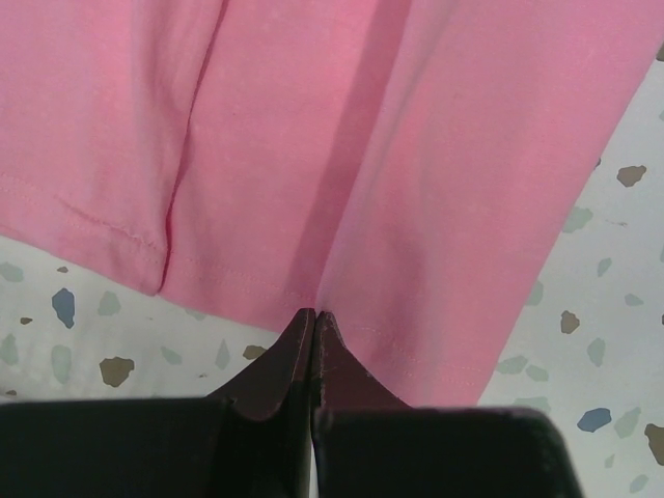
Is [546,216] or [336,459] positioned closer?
[336,459]

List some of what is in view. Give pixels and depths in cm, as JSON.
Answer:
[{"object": "pink cloth", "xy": [415, 156], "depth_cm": 16.5}]

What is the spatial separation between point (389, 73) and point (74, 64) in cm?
12.7

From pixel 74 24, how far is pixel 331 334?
0.16m

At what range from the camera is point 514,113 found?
15.9cm

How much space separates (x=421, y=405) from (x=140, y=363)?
0.14m

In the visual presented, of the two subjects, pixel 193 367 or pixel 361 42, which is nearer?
pixel 361 42

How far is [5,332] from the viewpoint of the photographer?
0.19 m

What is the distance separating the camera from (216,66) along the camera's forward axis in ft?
0.53

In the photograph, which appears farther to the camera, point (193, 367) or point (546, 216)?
point (193, 367)

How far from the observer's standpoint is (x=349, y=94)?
0.16 meters

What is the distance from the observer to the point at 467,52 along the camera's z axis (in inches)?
6.08

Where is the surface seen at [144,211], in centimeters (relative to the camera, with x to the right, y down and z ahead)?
(-8.1, -1.7, 16.8)

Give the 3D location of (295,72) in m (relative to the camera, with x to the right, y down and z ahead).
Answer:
(-0.017, -0.071, 0.159)

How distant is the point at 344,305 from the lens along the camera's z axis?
0.594ft

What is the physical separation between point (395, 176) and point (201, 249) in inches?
3.52

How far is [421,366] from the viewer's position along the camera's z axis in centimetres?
18.2

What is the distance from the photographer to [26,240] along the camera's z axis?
0.592ft
